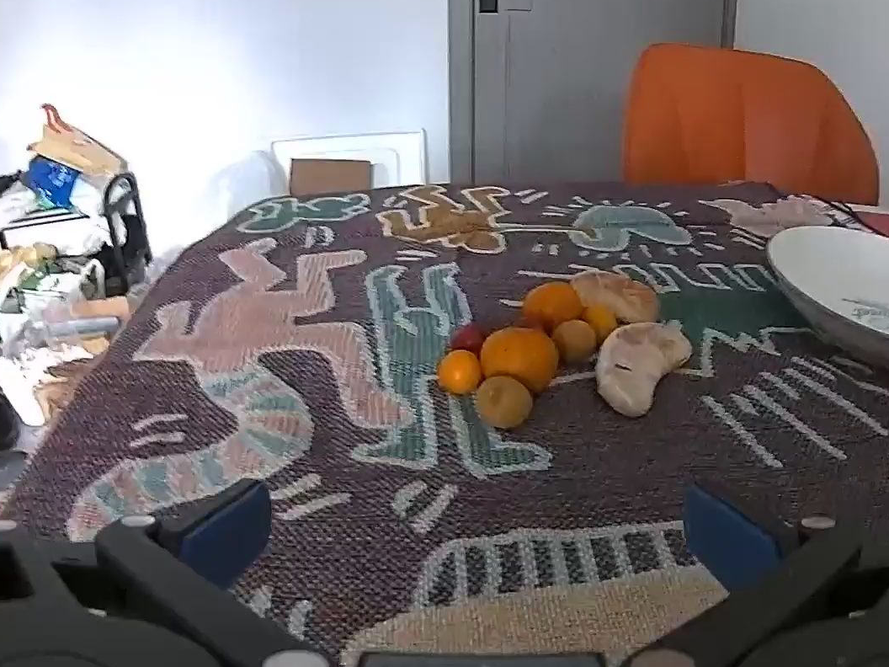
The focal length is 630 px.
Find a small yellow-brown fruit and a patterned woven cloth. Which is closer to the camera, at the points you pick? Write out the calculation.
Small yellow-brown fruit: pixel (503, 402), depth ≈ 31.8 cm
Patterned woven cloth: pixel (284, 352), depth ≈ 37.4 cm
Comparison: 31.8 < 37.4
Closer: small yellow-brown fruit
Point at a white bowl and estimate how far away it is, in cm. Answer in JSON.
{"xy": [882, 299], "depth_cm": 44.6}
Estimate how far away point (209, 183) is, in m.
1.701
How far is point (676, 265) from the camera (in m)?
0.500
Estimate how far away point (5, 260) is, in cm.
160.9
